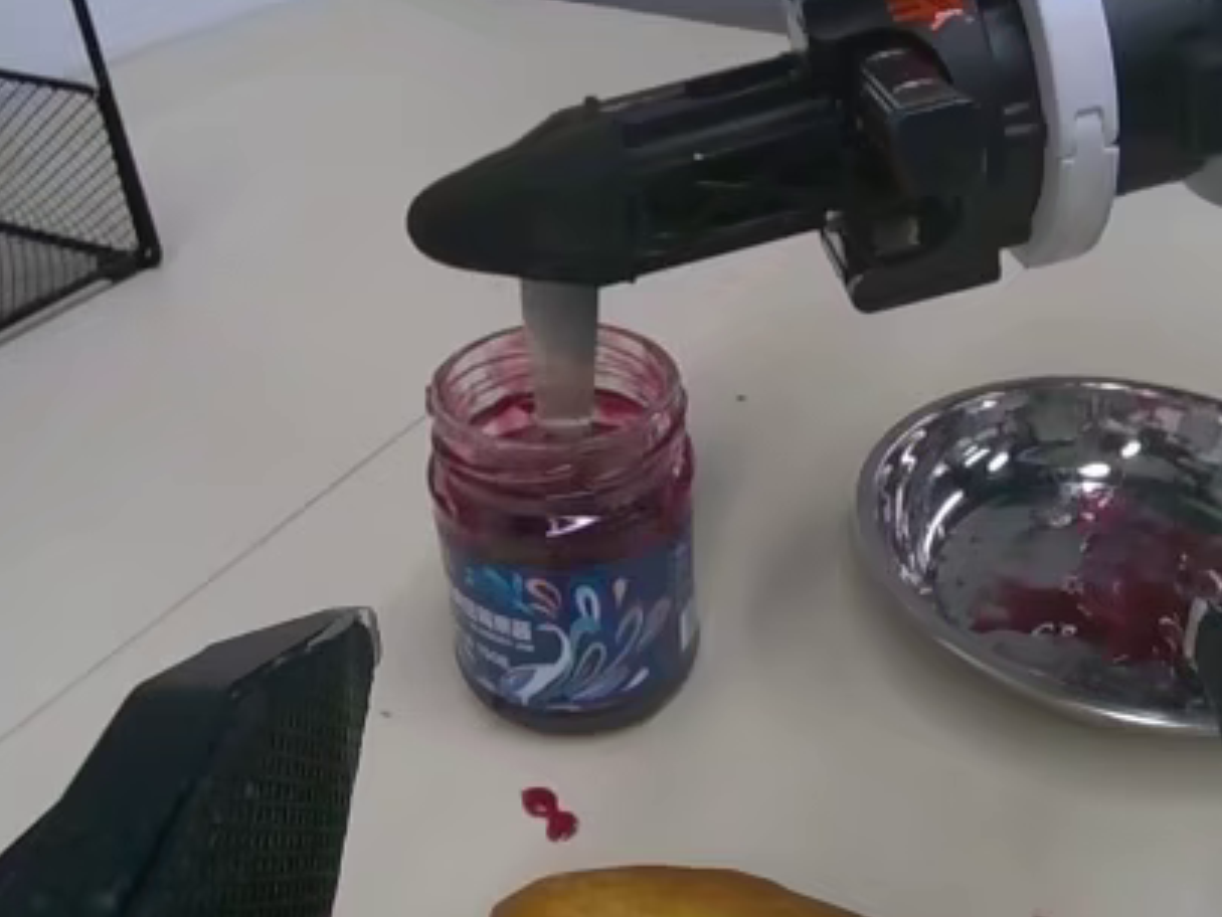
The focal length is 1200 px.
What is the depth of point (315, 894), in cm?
8.5
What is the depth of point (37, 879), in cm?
6.2
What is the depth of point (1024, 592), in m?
0.305
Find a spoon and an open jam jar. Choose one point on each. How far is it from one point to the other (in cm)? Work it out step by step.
Spoon: at (556, 354), depth ≈ 23.8 cm
Open jam jar: at (562, 526), depth ≈ 23.4 cm
Gap in the image plane ≈ 3.4 cm
Depth gap = 23.8 - 23.4 = 0.4 cm
Distance = √(gap in the image plane² + depth gap²) = √(3.4² + 0.4²) = 3.4 cm
